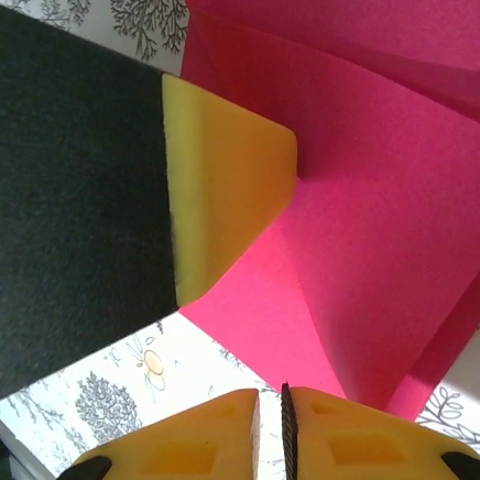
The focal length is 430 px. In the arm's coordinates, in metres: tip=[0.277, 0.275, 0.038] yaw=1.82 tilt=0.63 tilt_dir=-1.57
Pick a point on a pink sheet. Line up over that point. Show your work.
Pink sheet: pixel (359, 297)
Spot straight below the gripper: (327, 355)
Gap right in the picture ≈ 0.009 m
Gap up in the picture ≈ 0.018 m
Picture right, in the arm's axes = (cos(yaw), sin(yaw)) = (cos(1.82), sin(1.82)) = (-0.247, 0.969)
Picture up, in the arm's axes = (-sin(yaw), cos(yaw)) = (-0.969, -0.247)
Move = gap right × picture right + gap up × picture up = 0.009 × (-0.247, 0.969) + 0.018 × (-0.969, -0.247) = (-0.020, 0.004) m
Goal = tip + move = (0.277, 0.275) + (-0.020, 0.004) = (0.257, 0.279) m
Distance to move = √((-0.020)² + 0.004²) = 0.02040 m
Lined up already (within 0.02 m)? 0.02040 ≥ 0.02, so no
